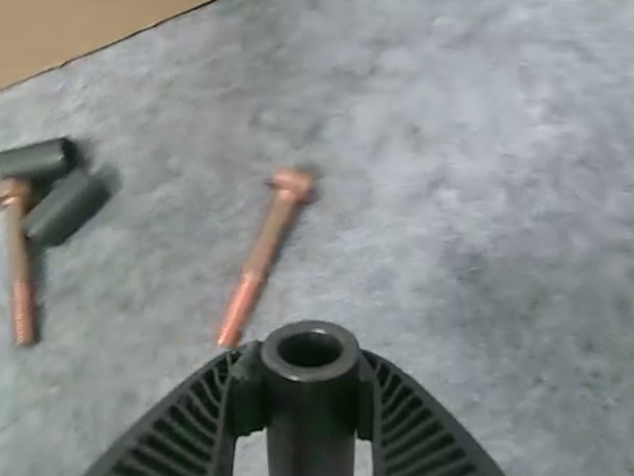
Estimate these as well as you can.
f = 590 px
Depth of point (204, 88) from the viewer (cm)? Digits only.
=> 28.2
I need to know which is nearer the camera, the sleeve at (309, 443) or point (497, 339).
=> sleeve at (309, 443)
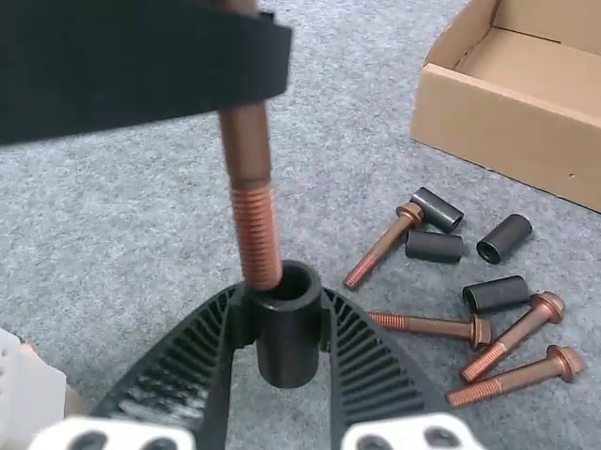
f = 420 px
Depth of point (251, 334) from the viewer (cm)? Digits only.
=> 12.4
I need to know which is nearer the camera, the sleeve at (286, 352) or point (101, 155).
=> sleeve at (286, 352)
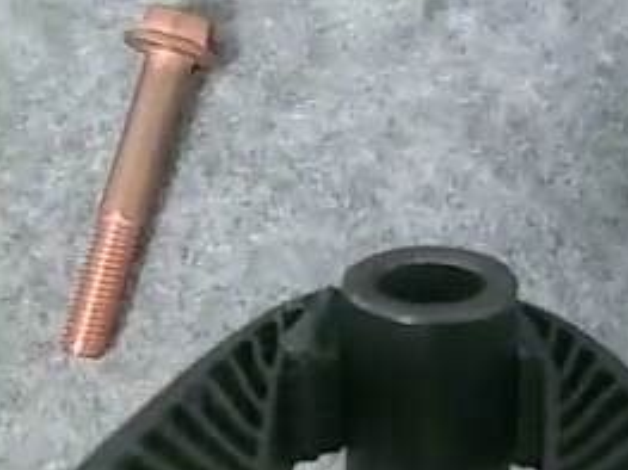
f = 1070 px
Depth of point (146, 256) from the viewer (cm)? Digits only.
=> 24.3
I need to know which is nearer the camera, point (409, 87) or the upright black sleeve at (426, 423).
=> upright black sleeve at (426, 423)
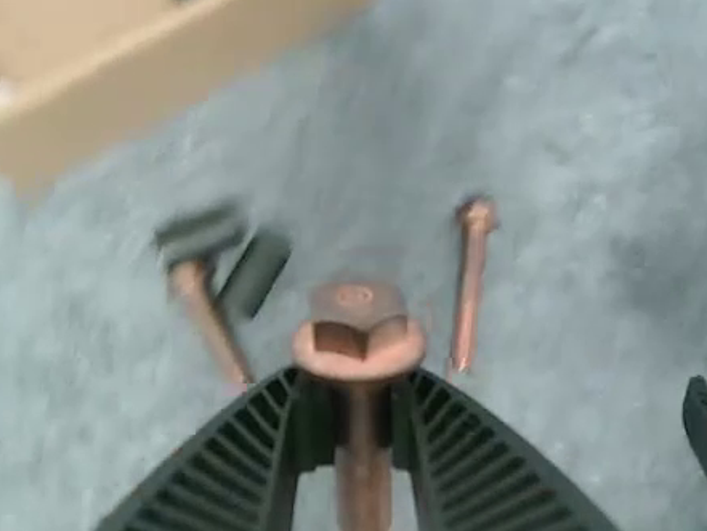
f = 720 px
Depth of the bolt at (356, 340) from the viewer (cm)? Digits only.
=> 11.8
